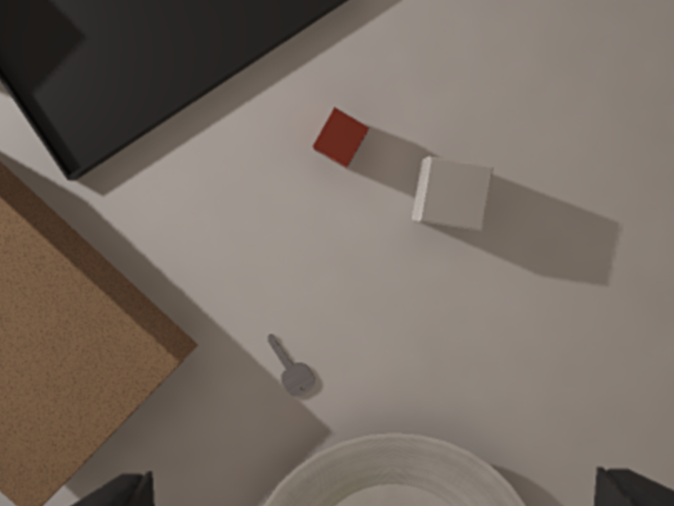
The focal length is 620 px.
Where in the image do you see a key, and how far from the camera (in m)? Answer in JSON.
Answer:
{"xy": [292, 371], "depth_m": 0.452}

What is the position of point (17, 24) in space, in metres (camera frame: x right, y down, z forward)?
(-0.217, -0.155, 0.433)

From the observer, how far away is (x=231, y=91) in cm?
43.8

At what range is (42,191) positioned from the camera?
0.446 meters

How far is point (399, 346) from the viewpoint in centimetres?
45.3

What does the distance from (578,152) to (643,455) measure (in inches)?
9.01

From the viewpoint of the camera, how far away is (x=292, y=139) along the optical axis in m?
0.441

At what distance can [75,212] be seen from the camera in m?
0.447

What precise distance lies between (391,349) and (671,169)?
233mm

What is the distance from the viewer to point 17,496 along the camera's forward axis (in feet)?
1.354

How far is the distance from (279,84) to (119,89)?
110 millimetres

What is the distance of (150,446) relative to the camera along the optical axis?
0.462m

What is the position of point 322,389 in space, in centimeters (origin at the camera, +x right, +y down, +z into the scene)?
(-1.1, 10.1, 45.6)

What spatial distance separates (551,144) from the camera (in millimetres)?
439

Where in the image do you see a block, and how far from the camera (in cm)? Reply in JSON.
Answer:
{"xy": [452, 192], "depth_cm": 40.2}
